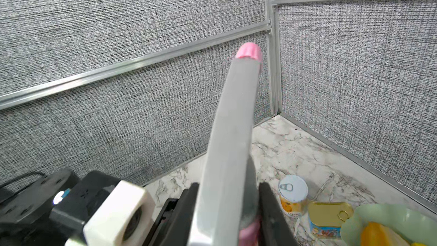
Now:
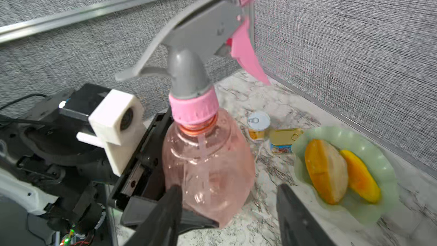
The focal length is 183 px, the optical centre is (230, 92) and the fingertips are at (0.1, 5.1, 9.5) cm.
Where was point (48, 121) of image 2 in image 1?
[30, 221]
